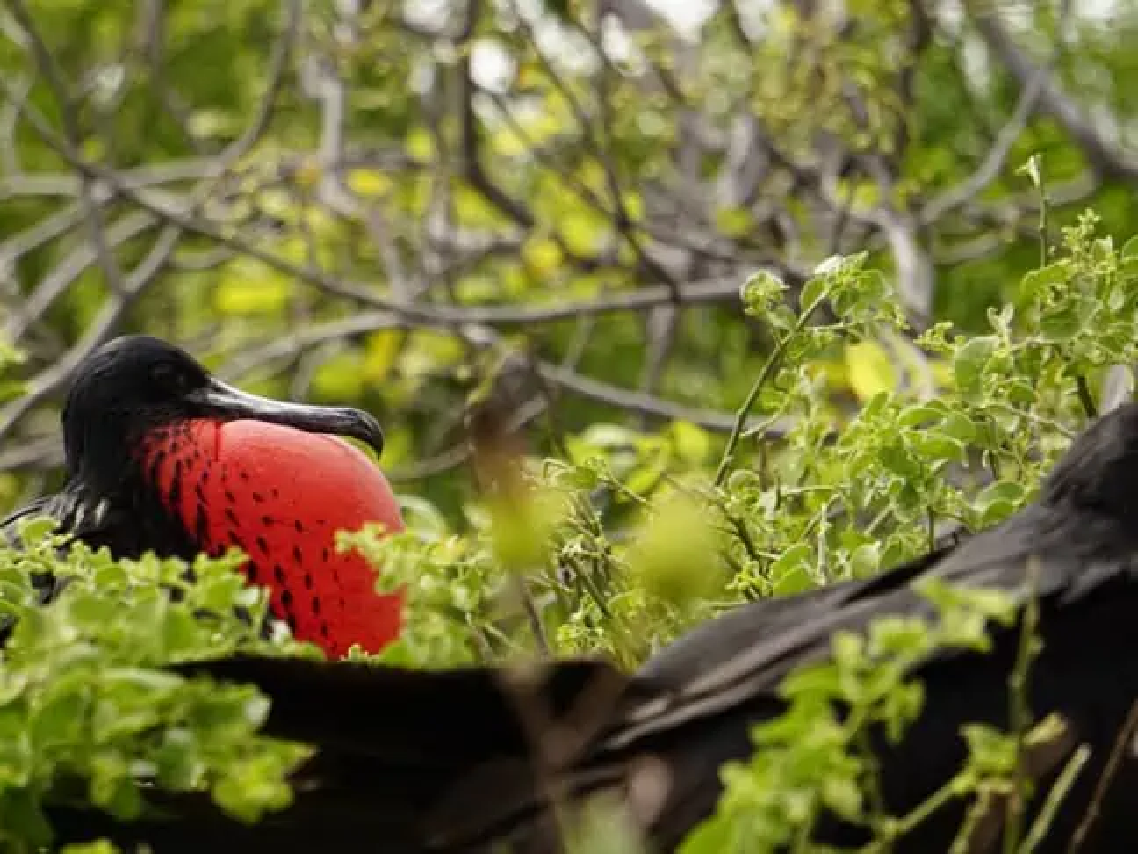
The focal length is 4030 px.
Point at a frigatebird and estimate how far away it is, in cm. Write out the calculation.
Location: (222, 485)
Endpoints: (64, 413), (401, 598)
Apparent size = √((401 - 64)² + (598 - 413)²) = 384 px
Physical size ≈ 20.5 cm
Depth = focal length × physical size / apparent size = 4030 × 20.5 / 384 = 215.1 cm
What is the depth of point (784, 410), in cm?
175.4
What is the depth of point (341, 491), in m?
2.10
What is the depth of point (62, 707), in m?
1.44
